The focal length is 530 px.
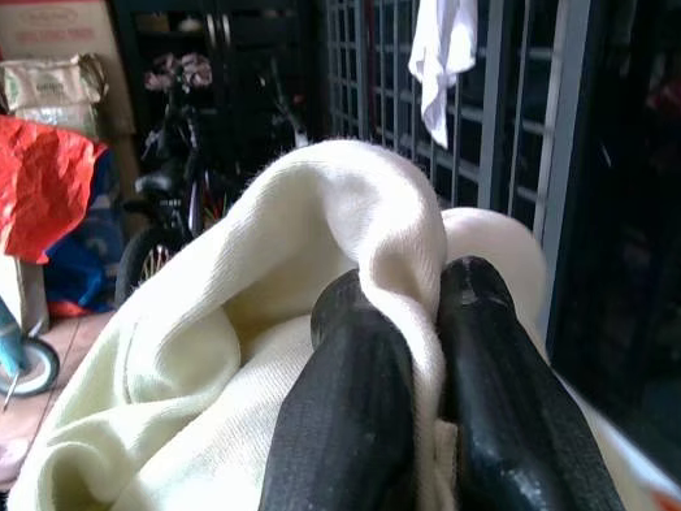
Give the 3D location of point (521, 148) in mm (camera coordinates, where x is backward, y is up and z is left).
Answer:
(-1017, 210, -358)

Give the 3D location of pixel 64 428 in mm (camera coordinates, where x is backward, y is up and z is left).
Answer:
(-103, -33, 52)

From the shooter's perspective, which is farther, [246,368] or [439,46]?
[439,46]

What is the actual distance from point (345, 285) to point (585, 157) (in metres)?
0.97

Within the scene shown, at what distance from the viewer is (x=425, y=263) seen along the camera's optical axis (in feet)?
0.26

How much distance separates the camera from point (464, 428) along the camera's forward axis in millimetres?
60

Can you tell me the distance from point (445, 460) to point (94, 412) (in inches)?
3.04

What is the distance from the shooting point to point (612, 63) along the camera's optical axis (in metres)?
0.87

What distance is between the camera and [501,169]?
1078mm

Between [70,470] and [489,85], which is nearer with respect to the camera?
[70,470]

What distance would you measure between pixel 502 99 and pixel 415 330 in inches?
40.89

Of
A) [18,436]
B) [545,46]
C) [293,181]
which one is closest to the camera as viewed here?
[293,181]

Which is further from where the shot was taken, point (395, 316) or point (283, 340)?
point (283, 340)

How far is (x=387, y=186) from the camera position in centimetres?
8.1

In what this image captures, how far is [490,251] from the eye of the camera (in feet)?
0.36

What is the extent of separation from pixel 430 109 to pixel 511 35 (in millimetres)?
286

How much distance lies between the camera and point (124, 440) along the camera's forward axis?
0.334ft

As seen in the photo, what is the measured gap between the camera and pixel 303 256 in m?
0.09

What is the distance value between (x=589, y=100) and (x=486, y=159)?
246mm

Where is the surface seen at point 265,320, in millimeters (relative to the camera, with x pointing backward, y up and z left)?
(-104, -13, 14)

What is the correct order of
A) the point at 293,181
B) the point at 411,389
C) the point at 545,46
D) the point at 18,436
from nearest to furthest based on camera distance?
1. the point at 411,389
2. the point at 293,181
3. the point at 545,46
4. the point at 18,436

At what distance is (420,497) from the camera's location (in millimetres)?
61

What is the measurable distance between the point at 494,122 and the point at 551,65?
158 mm
